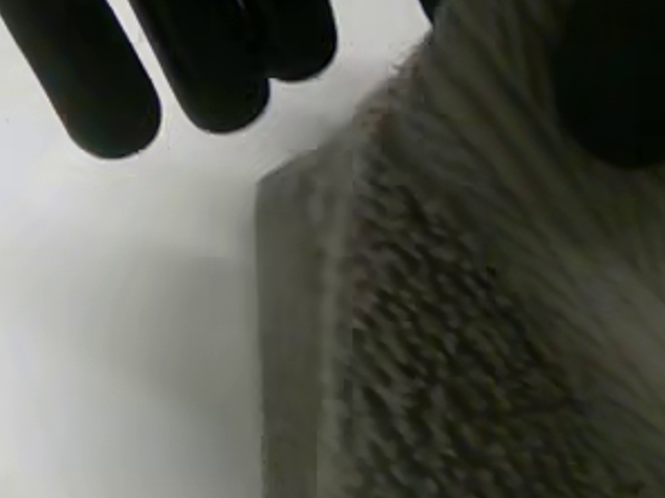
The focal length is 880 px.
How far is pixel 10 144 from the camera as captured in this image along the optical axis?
26.6 centimetres

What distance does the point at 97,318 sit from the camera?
192 mm

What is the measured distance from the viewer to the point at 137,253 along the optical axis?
199 mm

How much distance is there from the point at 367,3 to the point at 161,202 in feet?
0.243

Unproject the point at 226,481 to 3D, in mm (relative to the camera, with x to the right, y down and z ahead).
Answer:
(-17, 38, 148)

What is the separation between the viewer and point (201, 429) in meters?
0.158

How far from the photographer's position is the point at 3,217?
238 mm

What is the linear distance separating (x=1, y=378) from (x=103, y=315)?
1.03 inches

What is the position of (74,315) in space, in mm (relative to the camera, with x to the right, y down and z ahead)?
(-56, 14, 196)

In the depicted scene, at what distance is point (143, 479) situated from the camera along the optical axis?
157 millimetres

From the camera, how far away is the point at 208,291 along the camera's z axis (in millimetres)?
180

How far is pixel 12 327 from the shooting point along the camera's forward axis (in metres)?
0.204

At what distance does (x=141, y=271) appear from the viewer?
7.65 inches

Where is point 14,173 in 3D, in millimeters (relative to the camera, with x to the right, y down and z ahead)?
(-91, -22, 252)
